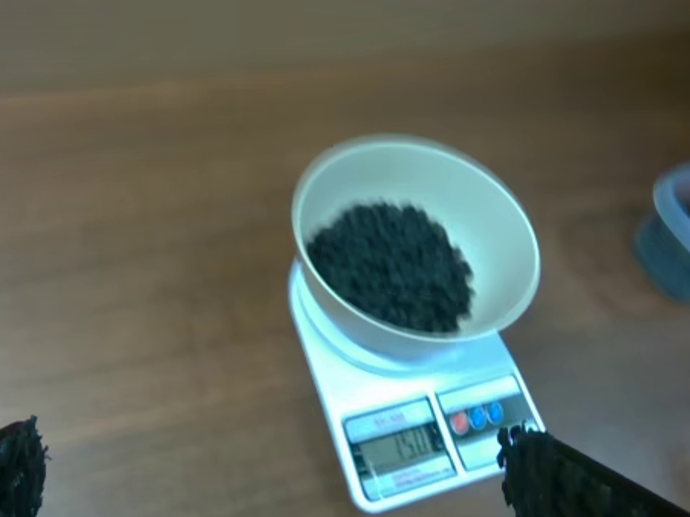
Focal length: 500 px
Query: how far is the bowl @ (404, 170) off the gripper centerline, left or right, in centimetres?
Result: right 9.3 cm
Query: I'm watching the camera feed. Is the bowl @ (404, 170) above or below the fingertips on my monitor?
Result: above
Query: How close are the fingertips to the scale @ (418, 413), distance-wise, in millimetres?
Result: 277 mm
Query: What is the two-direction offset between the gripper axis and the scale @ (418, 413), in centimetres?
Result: right 9.3 cm; down 16.8 cm
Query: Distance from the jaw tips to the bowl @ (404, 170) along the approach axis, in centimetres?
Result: 31.7 cm
